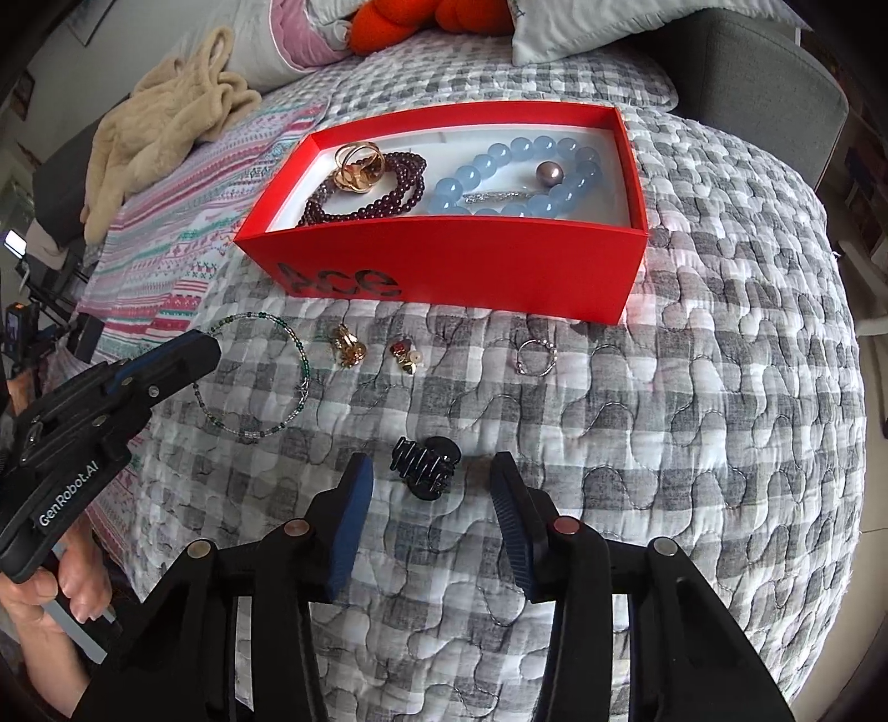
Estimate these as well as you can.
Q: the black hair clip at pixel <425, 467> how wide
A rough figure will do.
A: 1 in
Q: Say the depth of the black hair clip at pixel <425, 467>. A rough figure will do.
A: 5 in
